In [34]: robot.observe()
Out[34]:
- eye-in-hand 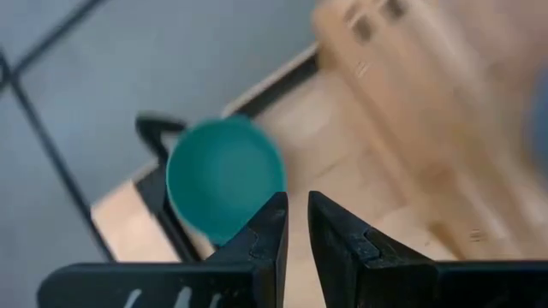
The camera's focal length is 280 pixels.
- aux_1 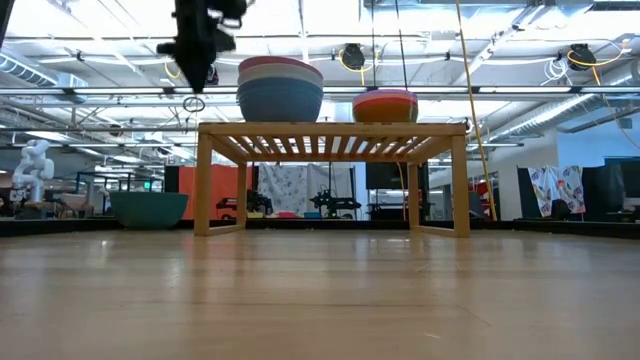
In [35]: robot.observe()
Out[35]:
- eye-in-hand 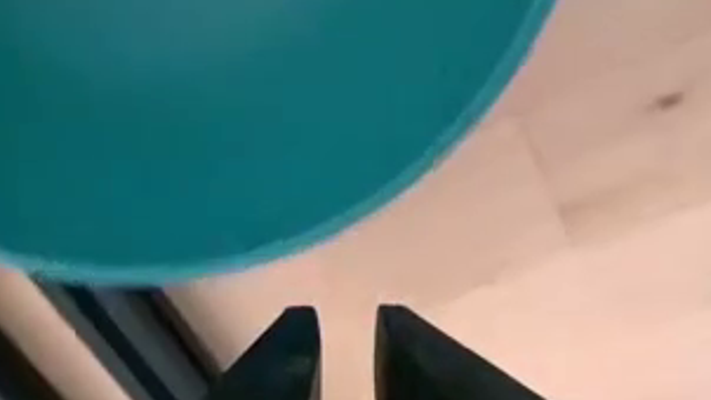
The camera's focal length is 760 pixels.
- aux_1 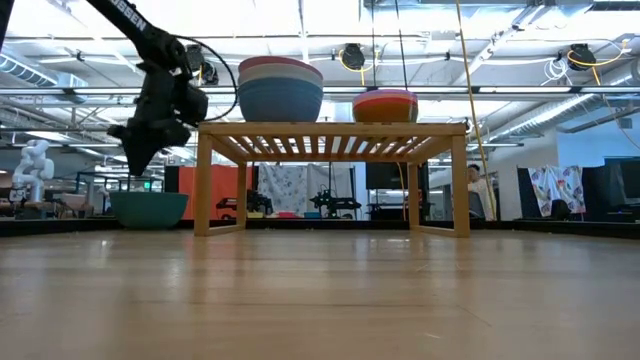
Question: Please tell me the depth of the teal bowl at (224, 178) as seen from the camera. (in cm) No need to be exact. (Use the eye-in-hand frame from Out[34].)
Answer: approx. 39 cm

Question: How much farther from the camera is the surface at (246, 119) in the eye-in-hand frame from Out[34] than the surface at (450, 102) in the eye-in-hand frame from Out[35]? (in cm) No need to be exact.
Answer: 26 cm

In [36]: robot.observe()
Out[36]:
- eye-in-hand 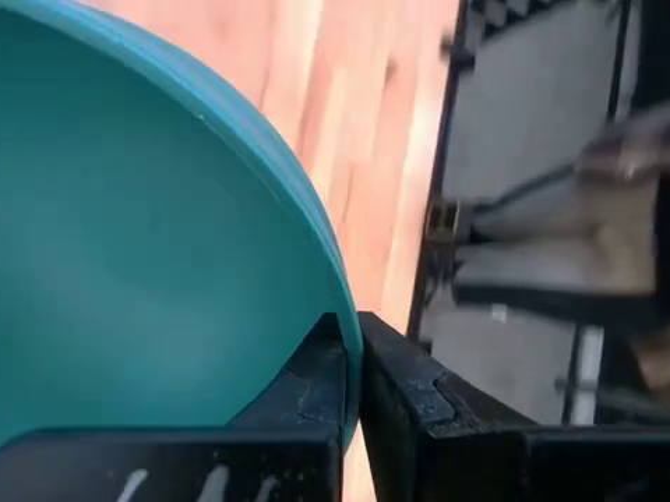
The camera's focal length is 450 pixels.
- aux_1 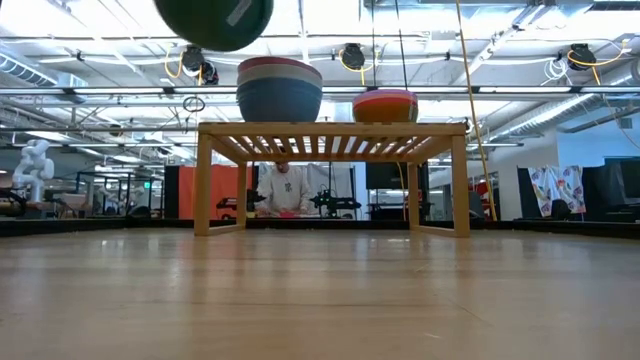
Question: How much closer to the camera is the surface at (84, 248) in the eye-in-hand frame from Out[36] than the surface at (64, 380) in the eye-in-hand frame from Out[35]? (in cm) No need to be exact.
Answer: 9 cm

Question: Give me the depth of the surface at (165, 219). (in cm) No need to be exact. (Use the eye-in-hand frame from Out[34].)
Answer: approx. 41 cm

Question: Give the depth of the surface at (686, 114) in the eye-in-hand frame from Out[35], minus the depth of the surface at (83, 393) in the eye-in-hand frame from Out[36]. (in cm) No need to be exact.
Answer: 6 cm

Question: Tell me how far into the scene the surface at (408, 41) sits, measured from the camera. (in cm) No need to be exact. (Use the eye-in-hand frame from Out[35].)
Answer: approx. 14 cm

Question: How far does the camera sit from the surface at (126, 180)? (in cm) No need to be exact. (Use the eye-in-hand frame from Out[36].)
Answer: approx. 12 cm

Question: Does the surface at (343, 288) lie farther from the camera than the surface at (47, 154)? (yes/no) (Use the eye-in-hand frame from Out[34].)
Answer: no

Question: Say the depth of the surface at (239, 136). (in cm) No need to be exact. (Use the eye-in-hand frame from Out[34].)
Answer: approx. 36 cm

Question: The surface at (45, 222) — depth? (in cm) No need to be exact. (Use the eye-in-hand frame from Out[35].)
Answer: approx. 14 cm

